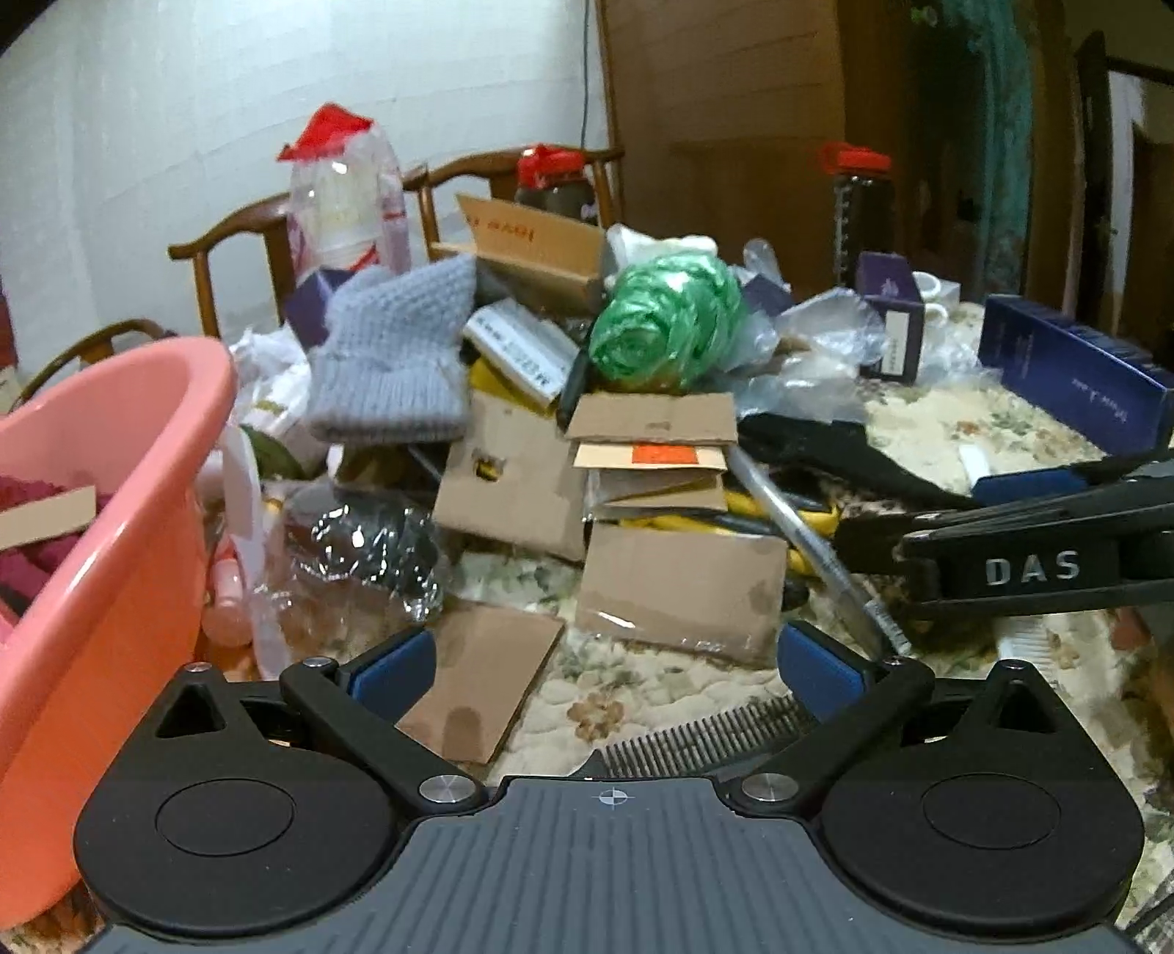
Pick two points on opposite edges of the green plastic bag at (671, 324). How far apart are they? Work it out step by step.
Physical span ≈ 6.0 cm
Edge pixels: (613, 294), (724, 352)
Span in pixels = √((724 − 613)² + (352 − 294)²) = 125 px
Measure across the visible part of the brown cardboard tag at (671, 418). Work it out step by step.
Physical span ≈ 6.6 cm
Edge pixels: (572, 418), (736, 419)
Span in pixels = √((736 − 572)² + (419 − 418)²) = 164 px
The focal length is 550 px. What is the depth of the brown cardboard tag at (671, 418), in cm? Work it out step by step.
Depth = focal length × physical span ÷ span in pixels = 550 × 6.6 ÷ 164 = 22.1 cm
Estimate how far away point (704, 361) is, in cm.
25.0
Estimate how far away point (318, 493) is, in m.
0.20
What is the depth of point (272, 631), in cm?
17.3
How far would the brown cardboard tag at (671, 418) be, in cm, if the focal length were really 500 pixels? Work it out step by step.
Depth = focal length × physical span ÷ span in pixels = 500 × 6.6 ÷ 164 = 20.1 cm
